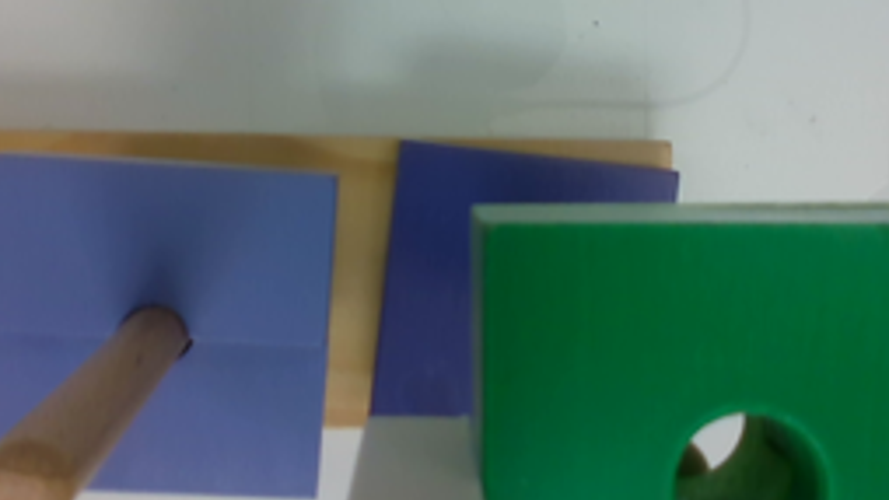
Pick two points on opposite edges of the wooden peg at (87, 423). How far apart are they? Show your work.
True size ≈ 1.3 cm
Opposite edges: (57, 393), (111, 447)
Apparent size = √((111 − 57)² + (447 − 393)²) = 76 px
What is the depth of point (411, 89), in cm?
32.6
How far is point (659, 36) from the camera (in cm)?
33.1
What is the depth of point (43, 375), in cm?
23.9
